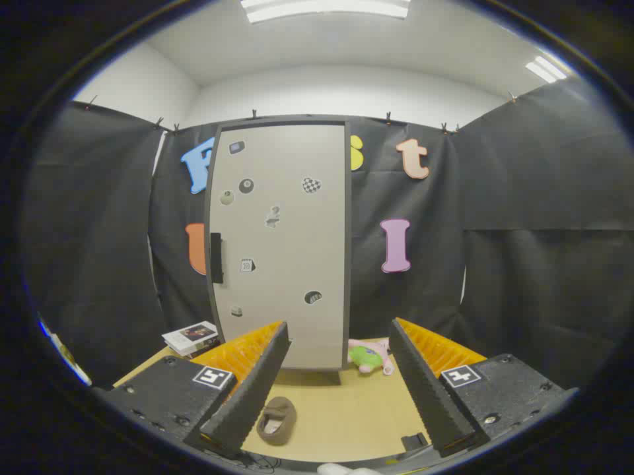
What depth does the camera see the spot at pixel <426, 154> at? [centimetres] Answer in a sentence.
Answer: In camera coordinates, the spot at pixel <426, 154> has a depth of 105.1 centimetres.
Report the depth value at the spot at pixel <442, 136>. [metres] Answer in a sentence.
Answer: The spot at pixel <442, 136> sits 1.010 metres from the camera.
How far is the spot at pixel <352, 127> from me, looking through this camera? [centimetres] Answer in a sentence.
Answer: The distance from the camera to the spot at pixel <352, 127> is 107.8 centimetres.
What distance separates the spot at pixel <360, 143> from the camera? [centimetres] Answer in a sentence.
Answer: The range from the camera to the spot at pixel <360, 143> is 108.1 centimetres.
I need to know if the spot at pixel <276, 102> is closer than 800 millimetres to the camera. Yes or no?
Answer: no
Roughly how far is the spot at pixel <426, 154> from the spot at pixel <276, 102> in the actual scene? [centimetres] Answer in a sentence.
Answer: The real-world distance between the spot at pixel <426, 154> and the spot at pixel <276, 102> is approximately 106.0 centimetres.
